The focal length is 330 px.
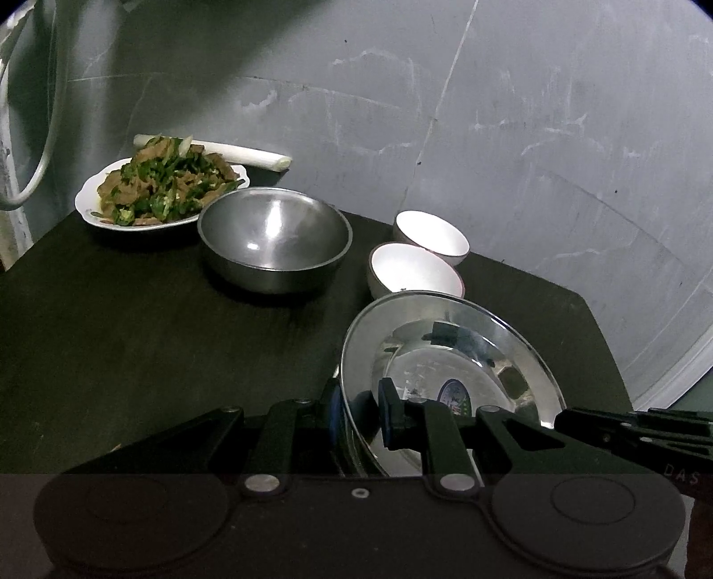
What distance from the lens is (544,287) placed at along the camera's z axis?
16.19 inches

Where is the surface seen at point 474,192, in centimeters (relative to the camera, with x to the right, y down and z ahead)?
(13.6, -13.5, 37.1)

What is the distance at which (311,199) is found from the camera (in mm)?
297

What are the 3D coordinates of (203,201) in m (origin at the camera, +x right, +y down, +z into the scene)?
(-0.154, -0.098, 0.285)

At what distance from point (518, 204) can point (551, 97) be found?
0.147 metres

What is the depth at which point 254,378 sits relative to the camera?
0.686ft

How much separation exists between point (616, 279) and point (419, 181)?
35.6 centimetres

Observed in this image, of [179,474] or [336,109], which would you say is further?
[336,109]

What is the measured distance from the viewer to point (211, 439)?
0.242 feet

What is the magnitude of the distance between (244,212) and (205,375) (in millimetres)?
151

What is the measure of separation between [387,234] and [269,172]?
0.168 m

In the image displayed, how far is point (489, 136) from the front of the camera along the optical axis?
323mm

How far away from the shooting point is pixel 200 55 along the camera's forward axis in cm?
27.8

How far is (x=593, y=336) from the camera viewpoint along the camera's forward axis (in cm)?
36.4

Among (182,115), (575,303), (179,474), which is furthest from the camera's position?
(575,303)

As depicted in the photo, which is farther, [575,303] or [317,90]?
[575,303]

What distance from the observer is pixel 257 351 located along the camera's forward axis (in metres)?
0.225

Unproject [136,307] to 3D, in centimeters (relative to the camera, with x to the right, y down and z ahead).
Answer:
(-17.9, 0.3, 21.8)

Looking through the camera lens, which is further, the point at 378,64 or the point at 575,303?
the point at 575,303

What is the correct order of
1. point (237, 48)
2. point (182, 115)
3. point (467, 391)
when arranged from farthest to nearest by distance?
1. point (182, 115)
2. point (237, 48)
3. point (467, 391)

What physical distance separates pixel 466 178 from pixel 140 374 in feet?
1.251

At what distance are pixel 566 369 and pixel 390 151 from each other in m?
0.313

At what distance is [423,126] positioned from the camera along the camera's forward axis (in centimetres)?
32.8
